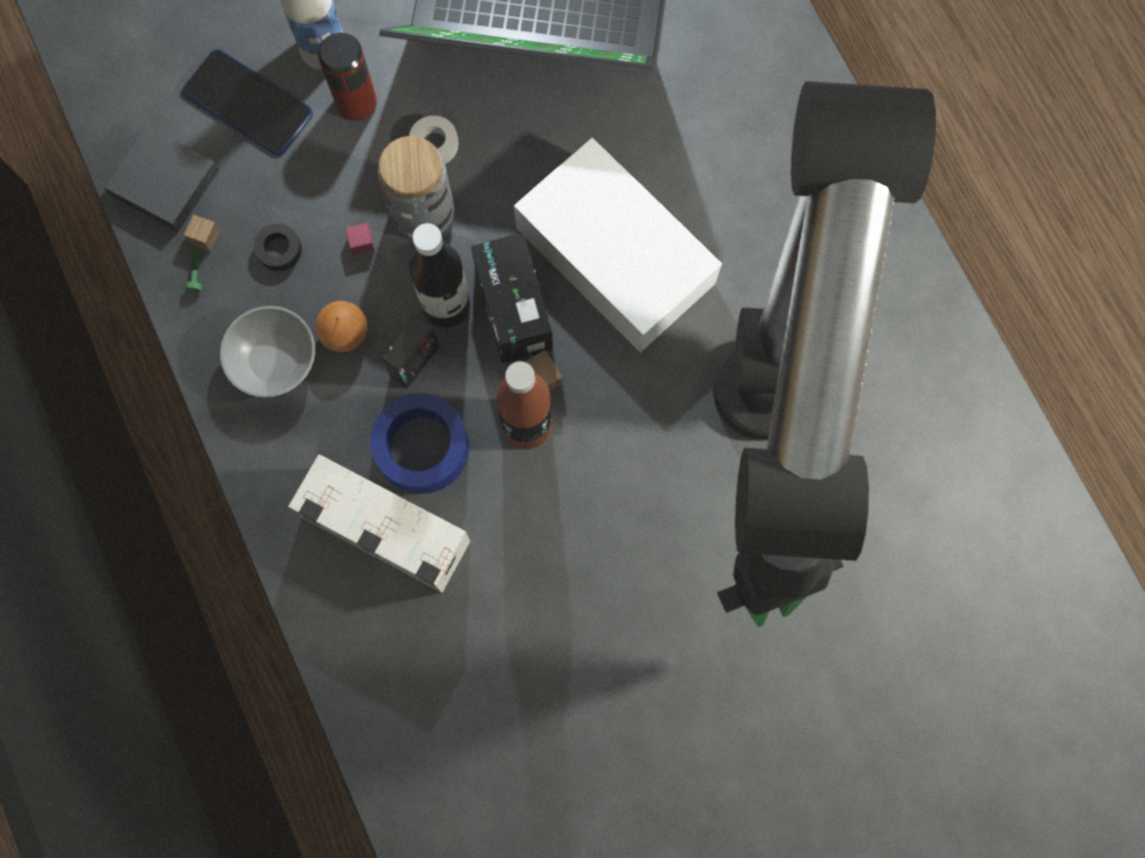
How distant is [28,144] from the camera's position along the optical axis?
2355 millimetres

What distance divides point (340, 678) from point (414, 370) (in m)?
0.373

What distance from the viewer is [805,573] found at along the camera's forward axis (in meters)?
1.212

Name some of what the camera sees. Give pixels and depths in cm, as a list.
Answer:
- box [512, 297]: 157.2 cm
- bowl [267, 351]: 163.3 cm

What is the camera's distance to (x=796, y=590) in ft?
4.101

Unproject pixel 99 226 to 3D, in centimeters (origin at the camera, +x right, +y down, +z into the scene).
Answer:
(-82.3, -35.3, 232.1)

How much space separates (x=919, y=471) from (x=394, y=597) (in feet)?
2.117

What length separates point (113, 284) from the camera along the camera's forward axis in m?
2.298

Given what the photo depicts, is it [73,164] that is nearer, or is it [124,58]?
[124,58]

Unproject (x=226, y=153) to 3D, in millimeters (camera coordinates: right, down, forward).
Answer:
(-439, -350, 1695)

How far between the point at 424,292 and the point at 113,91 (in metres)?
0.540

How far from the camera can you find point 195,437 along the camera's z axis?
7.344 feet

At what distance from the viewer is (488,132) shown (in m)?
1.703

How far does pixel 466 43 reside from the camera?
60.50 inches

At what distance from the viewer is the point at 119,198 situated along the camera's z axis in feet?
5.470

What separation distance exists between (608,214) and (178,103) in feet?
1.907

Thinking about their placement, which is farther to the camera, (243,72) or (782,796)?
(243,72)
